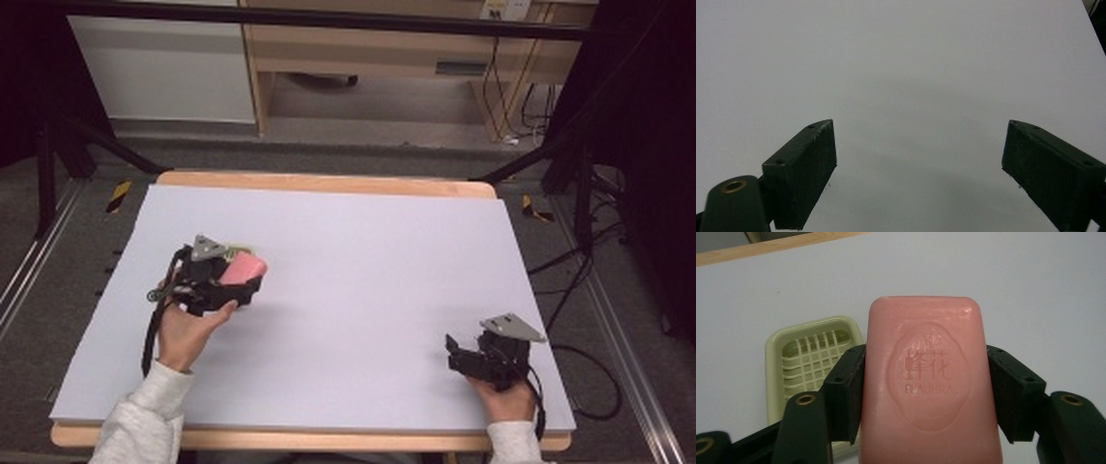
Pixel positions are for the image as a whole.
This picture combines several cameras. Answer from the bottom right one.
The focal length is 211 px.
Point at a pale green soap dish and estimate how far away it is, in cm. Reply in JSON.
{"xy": [812, 358], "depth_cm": 20.2}
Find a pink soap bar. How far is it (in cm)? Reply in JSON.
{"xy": [928, 377], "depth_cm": 7.9}
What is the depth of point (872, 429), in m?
0.074
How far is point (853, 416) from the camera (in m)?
0.074
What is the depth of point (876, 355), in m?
0.083
